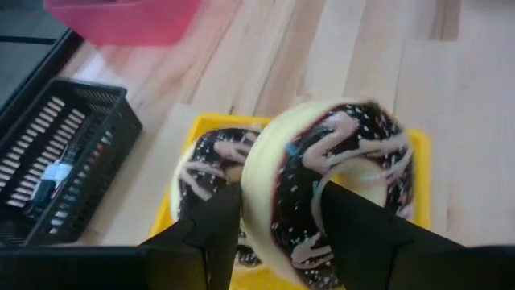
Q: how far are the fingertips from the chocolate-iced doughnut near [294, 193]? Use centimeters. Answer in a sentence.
The gap is 2.1 cm.
